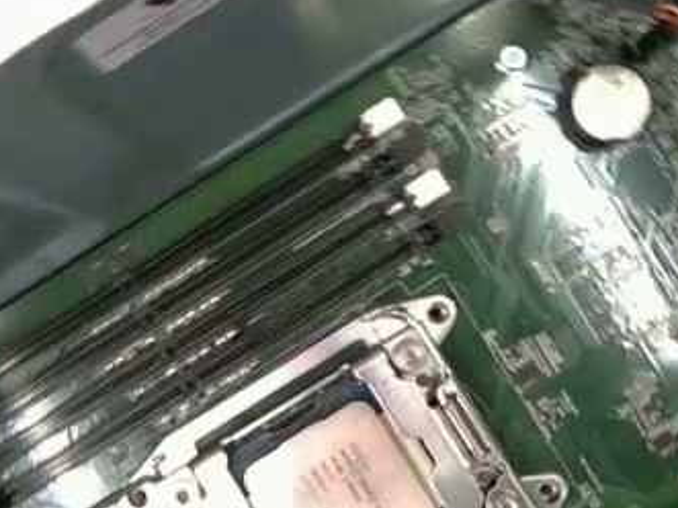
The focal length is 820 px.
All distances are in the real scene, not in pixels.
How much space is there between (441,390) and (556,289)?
0.04 meters

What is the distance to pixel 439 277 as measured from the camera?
221 mm

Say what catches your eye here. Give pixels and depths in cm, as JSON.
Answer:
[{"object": "cpu", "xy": [349, 486], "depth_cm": 20.9}]

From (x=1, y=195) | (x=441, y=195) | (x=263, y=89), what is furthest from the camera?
(x=441, y=195)

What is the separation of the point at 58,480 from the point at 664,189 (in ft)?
0.59

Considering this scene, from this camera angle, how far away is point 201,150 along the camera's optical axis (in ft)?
0.65

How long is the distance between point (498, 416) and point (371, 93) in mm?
93

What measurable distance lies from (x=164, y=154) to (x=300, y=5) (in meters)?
0.05

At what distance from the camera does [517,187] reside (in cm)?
22.3

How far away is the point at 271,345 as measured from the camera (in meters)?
0.22

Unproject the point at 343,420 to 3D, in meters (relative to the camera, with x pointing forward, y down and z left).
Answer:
(0.209, 0.043, -0.001)

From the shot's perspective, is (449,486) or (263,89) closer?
(263,89)

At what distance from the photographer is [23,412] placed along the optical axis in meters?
0.21

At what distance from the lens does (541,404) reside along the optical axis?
0.723 ft

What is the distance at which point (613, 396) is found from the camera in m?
0.22

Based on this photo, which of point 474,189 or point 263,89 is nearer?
point 263,89

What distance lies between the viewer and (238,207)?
0.708 ft

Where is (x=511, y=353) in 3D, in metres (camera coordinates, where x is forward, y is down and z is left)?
(0.221, 0.027, -0.046)
